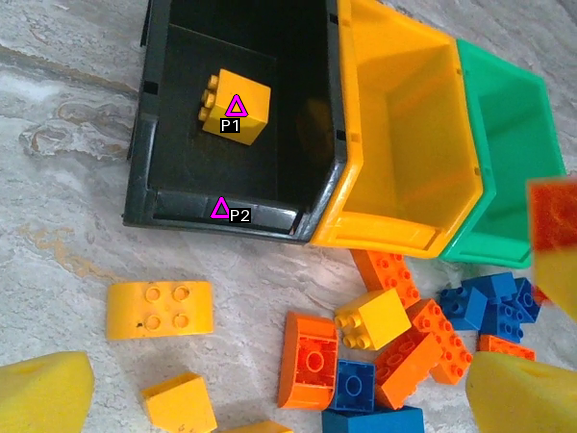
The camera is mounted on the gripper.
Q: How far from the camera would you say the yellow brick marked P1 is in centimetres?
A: 25.4
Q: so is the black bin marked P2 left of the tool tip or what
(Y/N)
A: Y
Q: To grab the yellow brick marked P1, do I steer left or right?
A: left
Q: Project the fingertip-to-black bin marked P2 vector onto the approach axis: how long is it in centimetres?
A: 14.2
